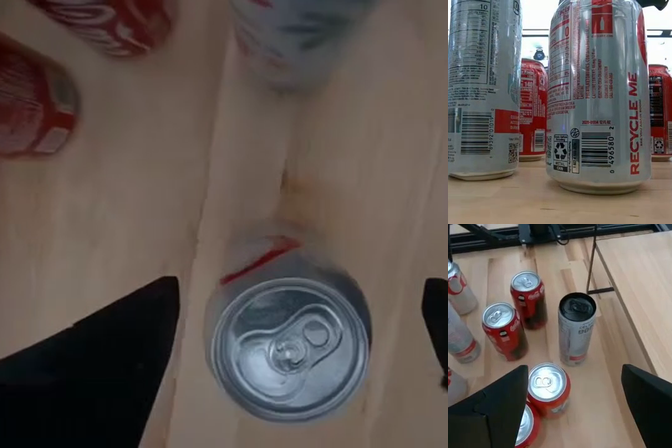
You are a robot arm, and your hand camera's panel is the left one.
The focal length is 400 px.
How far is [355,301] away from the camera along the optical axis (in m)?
0.137

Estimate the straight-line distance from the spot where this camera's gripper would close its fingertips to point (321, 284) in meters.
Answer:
0.029

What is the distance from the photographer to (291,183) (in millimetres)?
249

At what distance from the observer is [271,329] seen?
0.443 feet

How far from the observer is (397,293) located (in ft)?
0.823

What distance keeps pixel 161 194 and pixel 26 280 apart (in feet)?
0.345

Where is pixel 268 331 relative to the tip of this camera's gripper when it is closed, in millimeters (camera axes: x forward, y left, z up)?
(27, 7, -16)

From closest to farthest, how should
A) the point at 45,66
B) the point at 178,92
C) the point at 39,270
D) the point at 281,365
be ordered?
the point at 281,365 → the point at 45,66 → the point at 178,92 → the point at 39,270

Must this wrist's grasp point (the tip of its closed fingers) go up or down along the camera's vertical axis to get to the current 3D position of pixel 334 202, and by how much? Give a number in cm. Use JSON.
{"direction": "up", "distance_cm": 3.4}

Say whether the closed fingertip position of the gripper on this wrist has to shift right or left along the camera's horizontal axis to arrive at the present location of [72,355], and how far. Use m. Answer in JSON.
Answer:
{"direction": "left", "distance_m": 0.046}

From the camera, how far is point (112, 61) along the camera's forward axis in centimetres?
25.0

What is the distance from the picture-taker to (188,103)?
24.9 centimetres

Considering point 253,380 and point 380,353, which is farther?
point 380,353

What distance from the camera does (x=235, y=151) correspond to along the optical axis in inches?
9.82

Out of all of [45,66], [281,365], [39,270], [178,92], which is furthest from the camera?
[39,270]

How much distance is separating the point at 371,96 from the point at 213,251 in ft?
0.450

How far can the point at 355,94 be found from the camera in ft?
0.780

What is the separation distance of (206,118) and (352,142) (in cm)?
9.1

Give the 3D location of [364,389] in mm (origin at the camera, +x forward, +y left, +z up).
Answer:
(262, -95, -112)

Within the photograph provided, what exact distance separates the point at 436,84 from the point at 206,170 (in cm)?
15.0

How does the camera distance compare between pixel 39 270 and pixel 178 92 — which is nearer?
pixel 178 92

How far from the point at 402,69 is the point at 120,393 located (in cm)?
23.7

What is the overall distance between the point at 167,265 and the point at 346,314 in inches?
5.96

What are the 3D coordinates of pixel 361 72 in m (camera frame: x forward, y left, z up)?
(0.236, -0.083, 0.091)

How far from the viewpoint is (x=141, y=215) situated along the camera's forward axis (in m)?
0.261

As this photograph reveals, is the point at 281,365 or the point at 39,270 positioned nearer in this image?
the point at 281,365

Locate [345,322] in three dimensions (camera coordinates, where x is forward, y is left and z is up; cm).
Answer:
(13.3, -4.1, -3.4)
